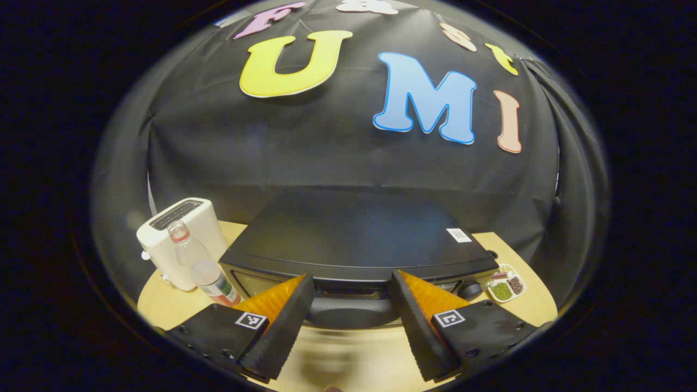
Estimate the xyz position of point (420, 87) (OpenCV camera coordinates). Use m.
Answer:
(0.213, -0.387, 0.383)

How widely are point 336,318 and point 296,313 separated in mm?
63

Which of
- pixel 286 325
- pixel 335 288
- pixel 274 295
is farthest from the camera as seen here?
pixel 335 288

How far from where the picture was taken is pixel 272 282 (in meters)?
0.148

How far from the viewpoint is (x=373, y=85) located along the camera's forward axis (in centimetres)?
37.9

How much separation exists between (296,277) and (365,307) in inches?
2.69

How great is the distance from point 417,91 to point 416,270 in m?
0.520

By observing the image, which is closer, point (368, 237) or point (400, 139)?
point (368, 237)

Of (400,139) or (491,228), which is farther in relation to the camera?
(491,228)

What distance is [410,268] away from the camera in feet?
0.521

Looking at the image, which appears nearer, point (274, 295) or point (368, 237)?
point (274, 295)

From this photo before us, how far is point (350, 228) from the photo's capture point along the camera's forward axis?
227 millimetres

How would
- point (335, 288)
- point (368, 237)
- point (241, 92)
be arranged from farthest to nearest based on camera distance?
point (241, 92) → point (368, 237) → point (335, 288)

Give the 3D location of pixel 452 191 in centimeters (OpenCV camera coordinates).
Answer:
(34.0, -3.6, 50.5)

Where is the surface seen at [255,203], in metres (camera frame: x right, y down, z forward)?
(-0.306, 0.009, 0.511)

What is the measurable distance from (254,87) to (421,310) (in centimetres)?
60.3

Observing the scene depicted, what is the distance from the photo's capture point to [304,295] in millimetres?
111

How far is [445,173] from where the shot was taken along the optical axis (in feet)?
1.575

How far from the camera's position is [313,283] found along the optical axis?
0.460 ft

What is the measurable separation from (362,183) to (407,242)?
0.303 m

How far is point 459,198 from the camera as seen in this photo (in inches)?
20.33

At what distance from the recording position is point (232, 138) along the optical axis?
40.6 cm

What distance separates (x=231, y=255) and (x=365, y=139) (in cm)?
41.9
